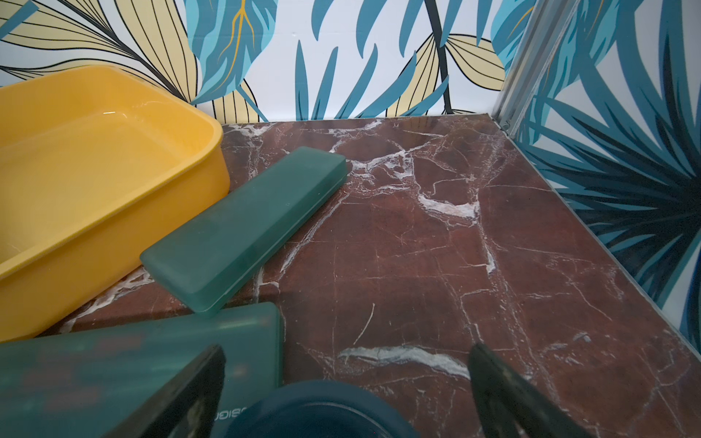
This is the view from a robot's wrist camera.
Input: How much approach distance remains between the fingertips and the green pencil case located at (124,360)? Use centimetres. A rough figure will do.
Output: 4 cm.
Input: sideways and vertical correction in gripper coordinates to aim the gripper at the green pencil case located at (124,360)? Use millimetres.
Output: 141 mm to the left and 59 mm down.
